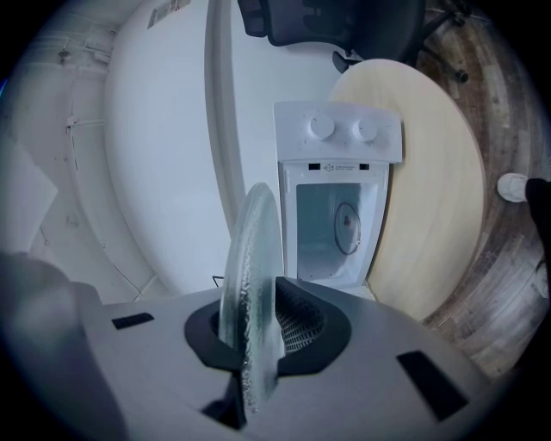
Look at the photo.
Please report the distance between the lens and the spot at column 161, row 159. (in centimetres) 81.3 cm
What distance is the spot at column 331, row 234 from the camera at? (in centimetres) 53.1 cm
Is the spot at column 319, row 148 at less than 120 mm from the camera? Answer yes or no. No
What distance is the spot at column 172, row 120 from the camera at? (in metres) 0.678 m
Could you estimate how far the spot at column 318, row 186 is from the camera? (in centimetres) 47.7 cm
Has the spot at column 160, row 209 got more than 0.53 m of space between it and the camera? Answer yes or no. Yes
